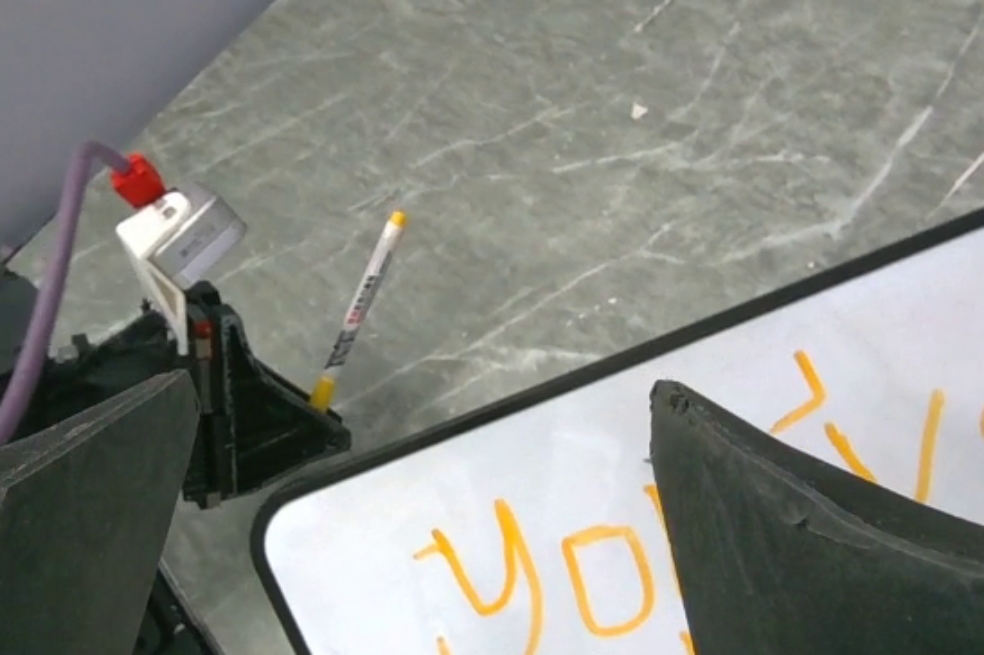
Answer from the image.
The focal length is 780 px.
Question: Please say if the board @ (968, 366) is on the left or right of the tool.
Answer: Right

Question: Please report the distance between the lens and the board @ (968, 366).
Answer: 26.8 cm

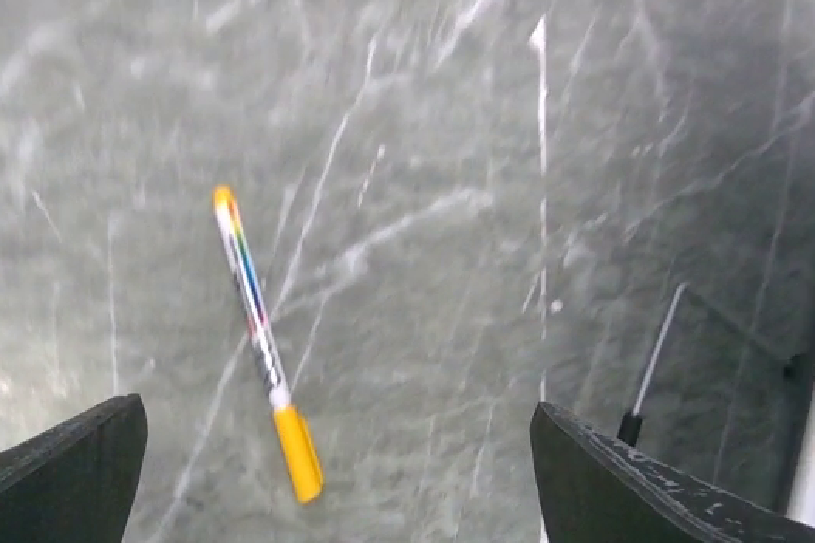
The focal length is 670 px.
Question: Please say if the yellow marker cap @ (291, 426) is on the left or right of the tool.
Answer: Left

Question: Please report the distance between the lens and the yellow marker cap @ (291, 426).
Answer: 30.0 cm

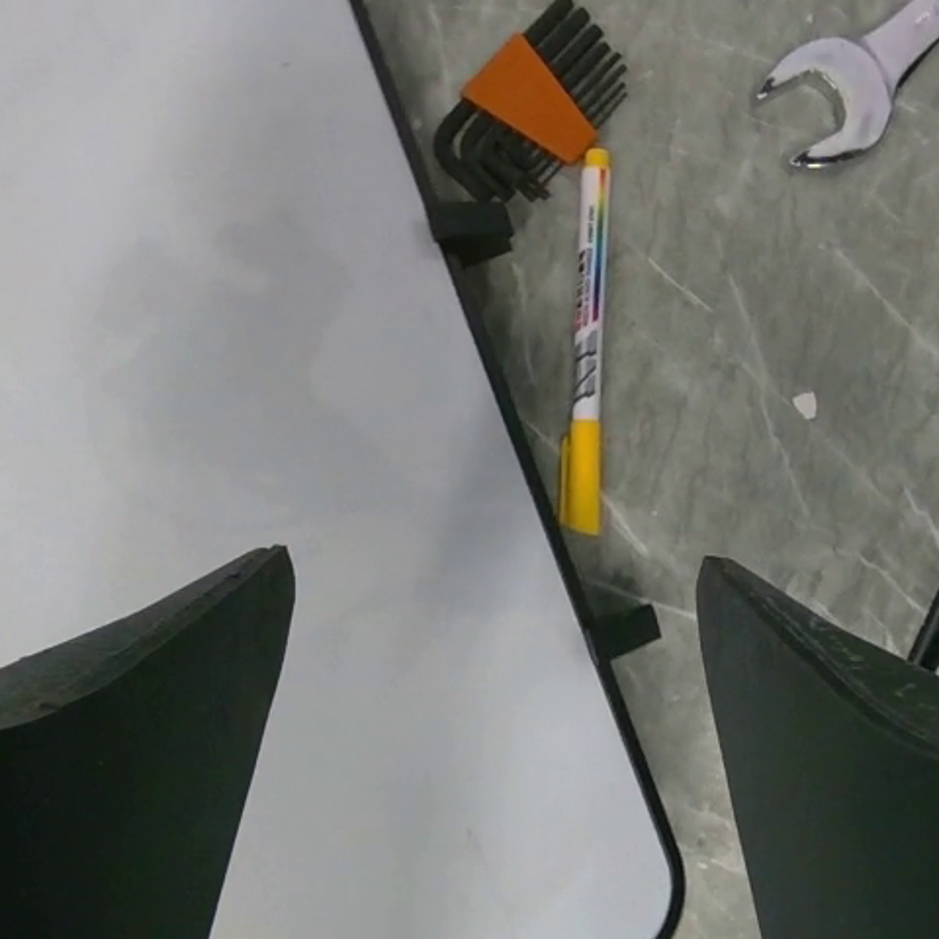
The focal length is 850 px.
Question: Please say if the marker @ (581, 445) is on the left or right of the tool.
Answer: Right

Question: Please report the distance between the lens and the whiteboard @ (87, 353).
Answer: 23.2 cm

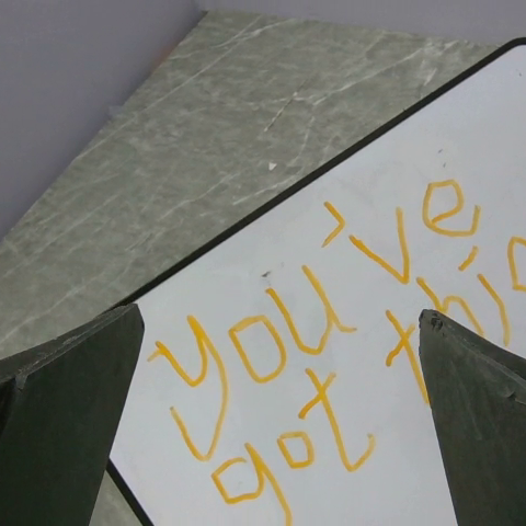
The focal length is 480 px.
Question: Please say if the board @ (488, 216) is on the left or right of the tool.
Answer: Right

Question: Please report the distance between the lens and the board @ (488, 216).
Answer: 32.9 cm

